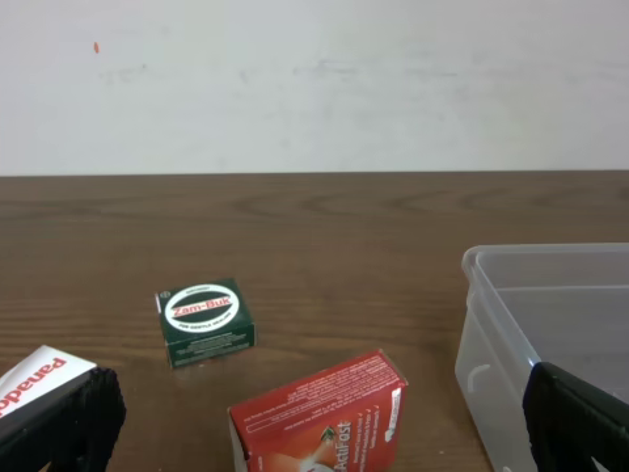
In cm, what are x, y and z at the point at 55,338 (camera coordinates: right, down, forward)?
(-20.2, 8.0, 32.9)

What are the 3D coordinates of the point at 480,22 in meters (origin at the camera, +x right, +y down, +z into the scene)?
(0.210, -0.269, 0.535)

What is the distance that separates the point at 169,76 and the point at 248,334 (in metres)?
0.378

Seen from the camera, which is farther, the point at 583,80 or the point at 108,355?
the point at 583,80

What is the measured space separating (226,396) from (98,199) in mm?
356

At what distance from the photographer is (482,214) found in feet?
1.718

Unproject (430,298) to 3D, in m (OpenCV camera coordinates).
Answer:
(0.105, 0.056, 0.384)

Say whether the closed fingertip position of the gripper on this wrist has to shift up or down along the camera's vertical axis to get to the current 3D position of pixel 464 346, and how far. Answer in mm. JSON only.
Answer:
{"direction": "down", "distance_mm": 41}

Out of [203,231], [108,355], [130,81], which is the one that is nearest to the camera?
[108,355]

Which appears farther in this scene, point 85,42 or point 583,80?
point 583,80

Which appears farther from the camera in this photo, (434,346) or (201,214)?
(201,214)

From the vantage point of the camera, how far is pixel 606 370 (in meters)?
0.317

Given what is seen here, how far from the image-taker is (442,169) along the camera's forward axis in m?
0.633

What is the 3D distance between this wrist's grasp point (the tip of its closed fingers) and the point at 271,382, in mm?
218

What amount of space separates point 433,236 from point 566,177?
302 millimetres

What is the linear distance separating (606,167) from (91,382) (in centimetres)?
76.5

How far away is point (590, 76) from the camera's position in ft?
1.900

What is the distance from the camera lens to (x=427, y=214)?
1.706ft

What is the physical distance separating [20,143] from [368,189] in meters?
0.474

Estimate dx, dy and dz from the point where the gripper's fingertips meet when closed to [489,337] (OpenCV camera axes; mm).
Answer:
(104, 26, 154)

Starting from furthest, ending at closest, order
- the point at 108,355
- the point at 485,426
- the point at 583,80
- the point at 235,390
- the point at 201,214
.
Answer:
the point at 583,80, the point at 201,214, the point at 108,355, the point at 235,390, the point at 485,426

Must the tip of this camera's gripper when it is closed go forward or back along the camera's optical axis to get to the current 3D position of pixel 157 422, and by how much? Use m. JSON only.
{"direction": "forward", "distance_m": 0.174}

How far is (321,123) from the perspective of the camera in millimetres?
585

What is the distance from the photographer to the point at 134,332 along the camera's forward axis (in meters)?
0.337

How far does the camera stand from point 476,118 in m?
0.597

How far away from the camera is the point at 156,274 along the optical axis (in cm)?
40.4

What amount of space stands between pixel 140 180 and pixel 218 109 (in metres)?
0.145
